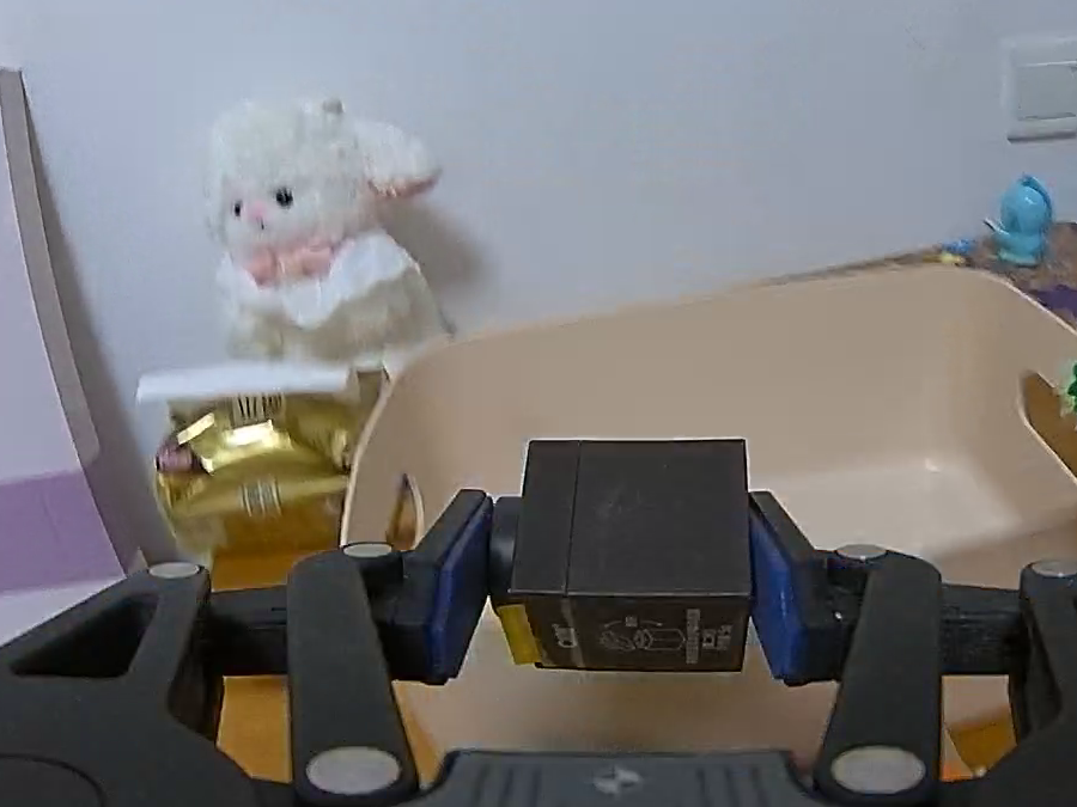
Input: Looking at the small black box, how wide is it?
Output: 3.5 cm
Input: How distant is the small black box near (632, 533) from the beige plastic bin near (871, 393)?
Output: 35.3 cm
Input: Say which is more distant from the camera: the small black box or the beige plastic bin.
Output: the beige plastic bin
